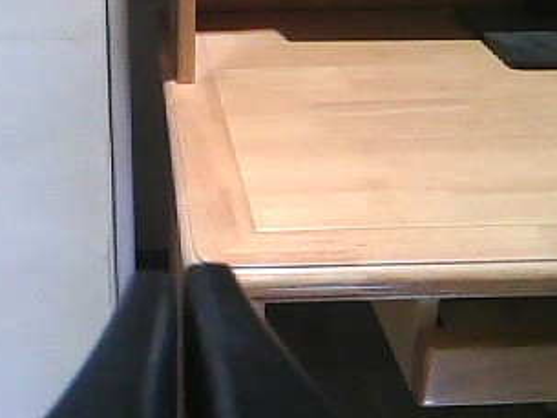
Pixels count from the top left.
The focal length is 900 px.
farther from lens, the surface at (267, 298) or the surface at (70, 223) ... surface at (70, 223)
nearer the camera, the surface at (181, 26) or the surface at (364, 179) ... surface at (364, 179)
farther target (the surface at (504, 243), the surface at (2, 351)) ... surface at (2, 351)
the surface at (504, 243) to the surface at (267, 298) straight line (m) ... 0.155
